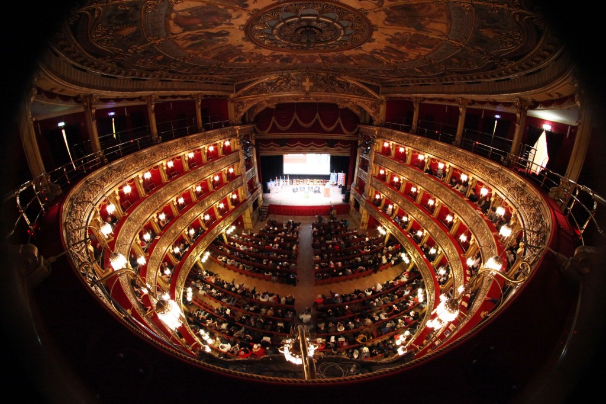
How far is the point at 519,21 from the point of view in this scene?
441cm

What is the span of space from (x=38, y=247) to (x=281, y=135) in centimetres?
1740

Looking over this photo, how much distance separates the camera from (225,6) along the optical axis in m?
5.43

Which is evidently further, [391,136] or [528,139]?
[391,136]

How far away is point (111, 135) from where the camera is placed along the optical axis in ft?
34.4

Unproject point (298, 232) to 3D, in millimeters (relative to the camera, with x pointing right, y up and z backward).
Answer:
(-324, -2224, -18188)

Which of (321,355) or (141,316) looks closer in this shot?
(321,355)

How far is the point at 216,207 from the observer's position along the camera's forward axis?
16.8m

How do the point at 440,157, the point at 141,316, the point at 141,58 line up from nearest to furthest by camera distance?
the point at 141,316 → the point at 141,58 → the point at 440,157

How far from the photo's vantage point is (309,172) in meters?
23.4

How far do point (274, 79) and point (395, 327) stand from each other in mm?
14801

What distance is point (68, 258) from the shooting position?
12.2 feet

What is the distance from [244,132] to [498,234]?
15.6 m

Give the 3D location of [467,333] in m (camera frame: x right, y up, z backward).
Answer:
(2.14, -1.71, -3.23)

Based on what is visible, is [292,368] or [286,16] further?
[286,16]

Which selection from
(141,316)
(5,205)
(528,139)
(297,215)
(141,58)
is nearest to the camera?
(5,205)

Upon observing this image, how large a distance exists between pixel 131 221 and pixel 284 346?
348 inches

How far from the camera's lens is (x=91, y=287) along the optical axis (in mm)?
3529

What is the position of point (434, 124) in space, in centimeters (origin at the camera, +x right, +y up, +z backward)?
(753, 447, -1432)

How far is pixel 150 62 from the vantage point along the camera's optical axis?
779 cm

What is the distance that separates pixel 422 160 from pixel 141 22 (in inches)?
565

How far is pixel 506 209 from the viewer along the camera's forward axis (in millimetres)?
9203

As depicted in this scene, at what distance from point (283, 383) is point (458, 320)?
7279 millimetres
